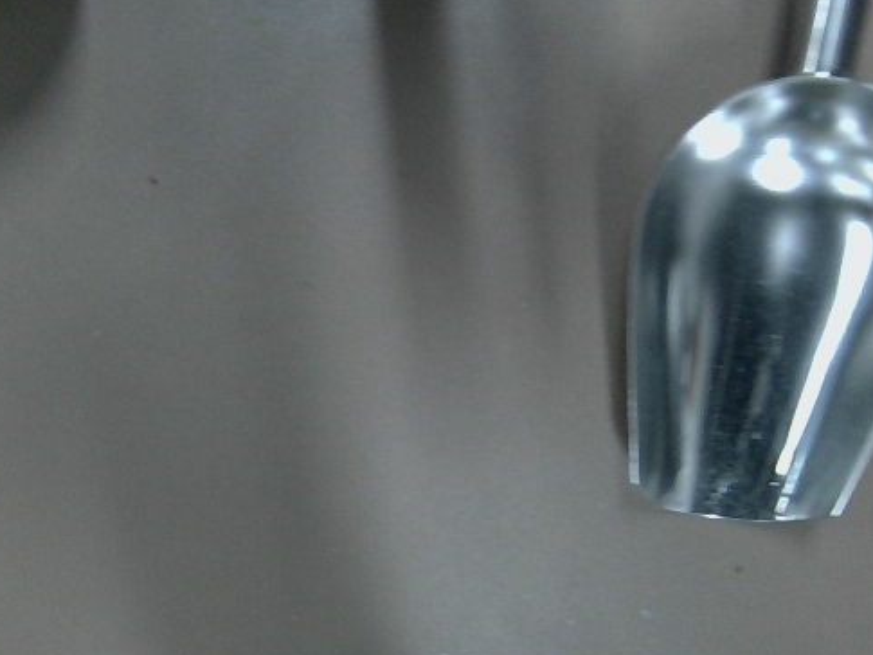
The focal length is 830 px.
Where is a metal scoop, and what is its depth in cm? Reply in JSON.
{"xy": [805, 227], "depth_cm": 25.4}
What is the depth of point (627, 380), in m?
0.300
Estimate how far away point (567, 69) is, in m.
0.290
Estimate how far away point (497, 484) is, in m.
0.304
